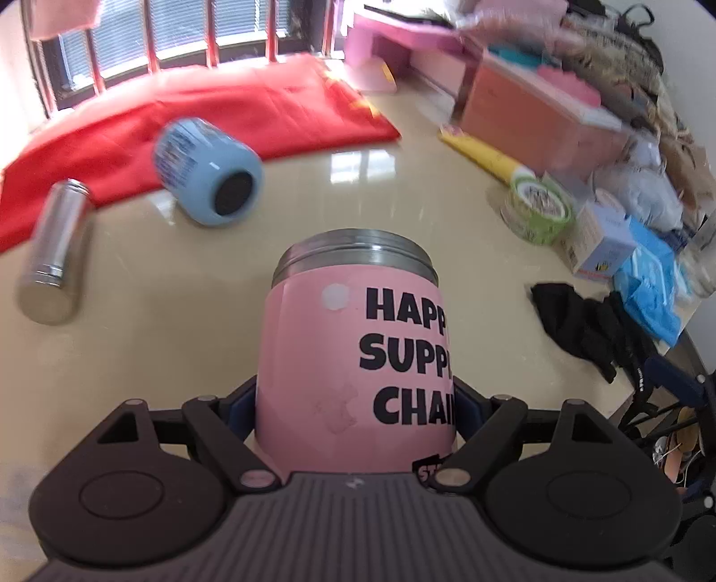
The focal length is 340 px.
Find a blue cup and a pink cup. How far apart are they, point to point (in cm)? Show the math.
Blue cup: at (212, 174), depth ~ 24.5 cm
Pink cup: at (354, 392), depth ~ 9.9 cm
Gap in the image plane ~ 17.6 cm
Depth gap = 24.5 - 9.9 = 14.6 cm
Total distance = sqrt(gap in the image plane**2 + depth gap**2) = sqrt(17.6**2 + 14.6**2) = 22.9 cm
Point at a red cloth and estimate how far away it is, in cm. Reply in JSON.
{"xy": [289, 108], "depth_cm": 44.2}
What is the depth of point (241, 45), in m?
0.560
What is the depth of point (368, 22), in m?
0.500
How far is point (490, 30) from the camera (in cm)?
34.4
